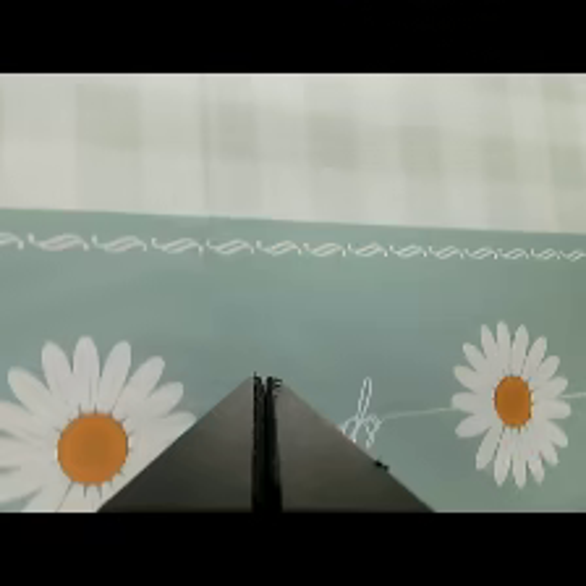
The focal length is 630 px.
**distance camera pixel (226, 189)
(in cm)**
about 40.9 cm

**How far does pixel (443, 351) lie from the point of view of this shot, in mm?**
about 461 mm

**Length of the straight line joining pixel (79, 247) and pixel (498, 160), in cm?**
about 34.5 cm

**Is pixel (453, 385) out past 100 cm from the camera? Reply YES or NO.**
NO

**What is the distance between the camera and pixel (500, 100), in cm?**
about 53.0 cm

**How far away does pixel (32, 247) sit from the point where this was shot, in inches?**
about 13.8 in

